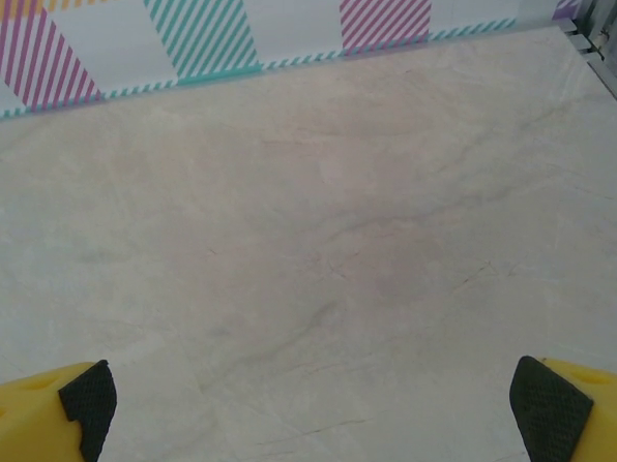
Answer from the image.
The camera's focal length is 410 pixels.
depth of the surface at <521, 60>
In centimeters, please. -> 35.9 centimeters, roughly.
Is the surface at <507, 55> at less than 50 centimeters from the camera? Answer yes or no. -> Yes.
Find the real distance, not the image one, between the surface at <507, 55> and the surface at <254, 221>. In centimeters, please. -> 27.5 centimeters or so.
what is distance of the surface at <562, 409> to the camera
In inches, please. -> The surface at <562, 409> sits about 3.0 inches away.
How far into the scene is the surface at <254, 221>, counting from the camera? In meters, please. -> 0.301 meters, roughly.
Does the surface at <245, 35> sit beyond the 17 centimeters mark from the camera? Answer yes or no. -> Yes.
